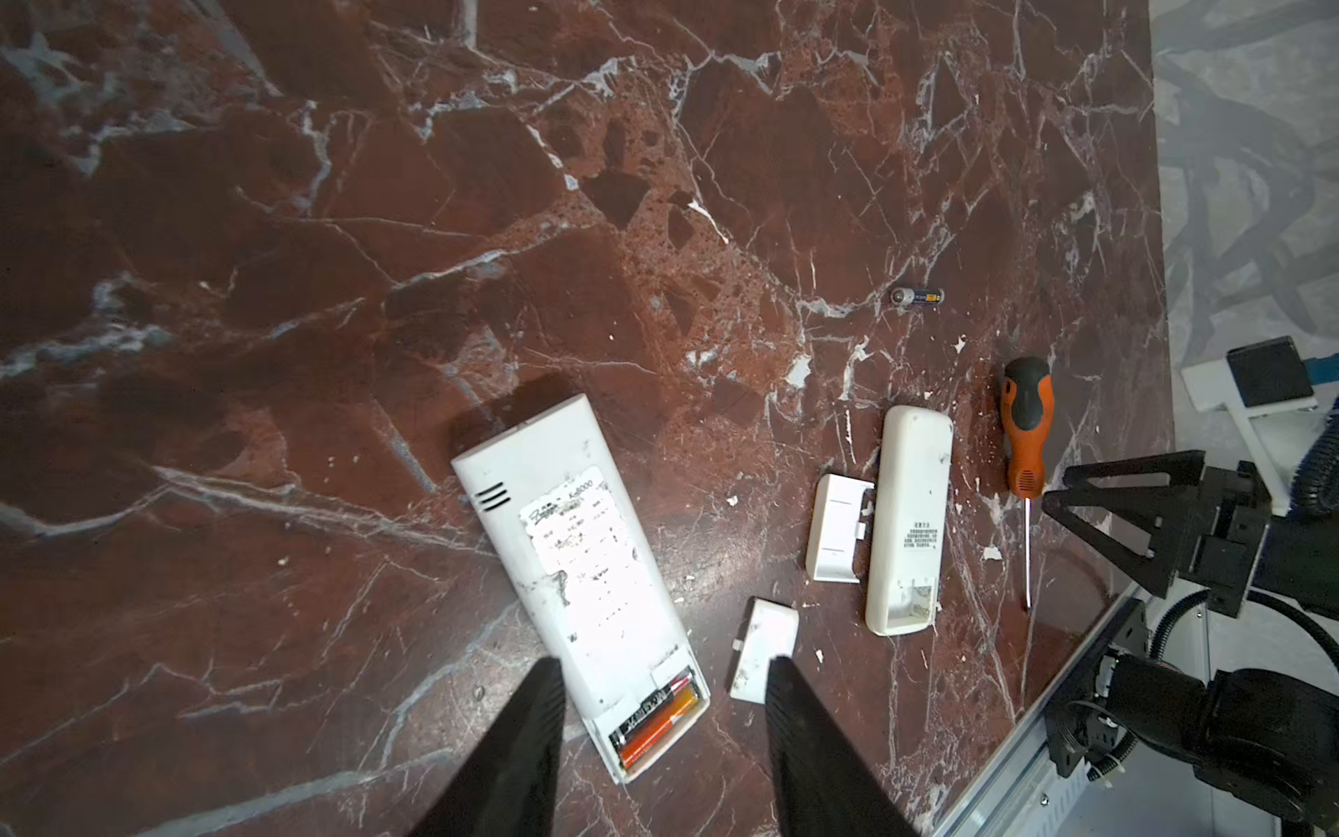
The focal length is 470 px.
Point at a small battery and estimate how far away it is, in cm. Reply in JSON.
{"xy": [909, 298], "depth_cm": 29.5}
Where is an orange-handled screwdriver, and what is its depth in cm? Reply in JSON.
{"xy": [1025, 399], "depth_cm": 34.4}
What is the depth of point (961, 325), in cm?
33.9
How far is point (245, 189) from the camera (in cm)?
14.8
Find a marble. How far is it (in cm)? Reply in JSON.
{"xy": [360, 224], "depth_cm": 16.3}
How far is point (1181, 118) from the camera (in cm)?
51.8
